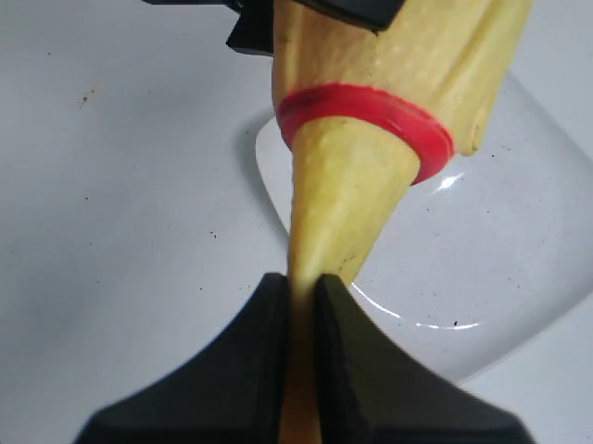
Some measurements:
1. Estimate the distance from the camera to the spot at pixel (501, 257).
approximately 350 millimeters
2. how far away is the spot at pixel (275, 265) from the spot at pixel (311, 89)
approximately 230 millimeters
3. Is the spot at pixel (275, 265) at a shallower depth than the spot at pixel (477, 20)?
no
4. Need to know how much deeper the spot at pixel (546, 177) is than the spot at pixel (311, 89).
approximately 252 millimeters
5. So which is further, the spot at pixel (519, 326) or the spot at pixel (503, 156)?
the spot at pixel (503, 156)
6. If you measured straight from the spot at pixel (501, 257) to the spot at pixel (477, 20) with a ruler, what would you get?
approximately 268 millimeters
7. For the log: distance between the spot at pixel (503, 156) and the spot at pixel (519, 326)?
approximately 138 millimeters
